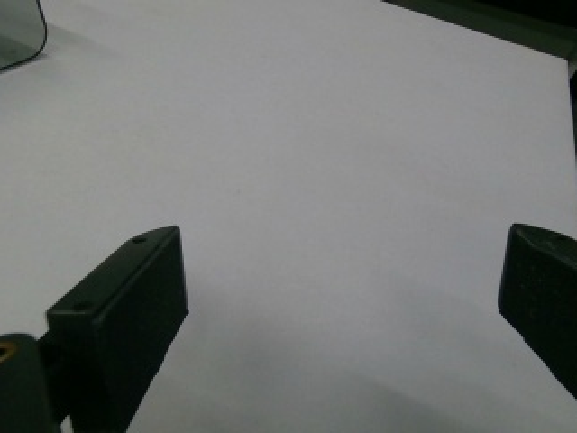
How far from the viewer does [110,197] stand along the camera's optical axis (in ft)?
0.516

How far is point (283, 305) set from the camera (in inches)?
5.22

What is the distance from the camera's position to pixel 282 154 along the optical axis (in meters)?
0.192

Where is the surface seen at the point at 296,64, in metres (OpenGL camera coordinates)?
(0.006, 0.102, -0.261)

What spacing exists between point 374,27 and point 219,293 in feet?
0.943

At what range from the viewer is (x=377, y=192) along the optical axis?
18.0cm

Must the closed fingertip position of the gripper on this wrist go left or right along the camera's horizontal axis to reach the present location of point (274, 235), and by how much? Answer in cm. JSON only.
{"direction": "left", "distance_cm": 1.9}

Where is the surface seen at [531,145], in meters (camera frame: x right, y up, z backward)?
(0.148, 0.044, -0.232)

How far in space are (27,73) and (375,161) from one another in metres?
0.188

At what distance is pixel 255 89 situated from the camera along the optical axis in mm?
232

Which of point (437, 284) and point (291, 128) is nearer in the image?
point (437, 284)

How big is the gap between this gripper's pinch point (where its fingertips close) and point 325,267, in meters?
0.036

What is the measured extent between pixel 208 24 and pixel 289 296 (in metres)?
0.233

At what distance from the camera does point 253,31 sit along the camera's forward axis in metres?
0.288

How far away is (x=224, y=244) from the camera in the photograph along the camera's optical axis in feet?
0.485

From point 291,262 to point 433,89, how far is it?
18.6cm

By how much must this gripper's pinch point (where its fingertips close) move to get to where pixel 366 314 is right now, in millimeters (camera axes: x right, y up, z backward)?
(13, -25, -22)

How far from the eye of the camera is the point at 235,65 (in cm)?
24.8

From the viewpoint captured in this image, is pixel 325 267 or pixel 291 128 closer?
pixel 325 267

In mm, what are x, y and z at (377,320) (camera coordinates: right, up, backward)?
(31, -36, -133)

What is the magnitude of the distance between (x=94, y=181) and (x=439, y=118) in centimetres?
19.3

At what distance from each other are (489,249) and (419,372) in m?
0.071

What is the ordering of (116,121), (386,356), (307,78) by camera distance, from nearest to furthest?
(386,356) < (116,121) < (307,78)

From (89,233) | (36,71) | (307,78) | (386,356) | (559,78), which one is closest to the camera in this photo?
(386,356)

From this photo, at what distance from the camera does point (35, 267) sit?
13.1cm

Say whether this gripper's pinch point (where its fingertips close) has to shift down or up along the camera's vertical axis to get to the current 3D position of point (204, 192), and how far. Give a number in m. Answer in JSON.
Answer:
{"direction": "up", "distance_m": 0.019}

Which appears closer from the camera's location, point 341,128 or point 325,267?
point 325,267
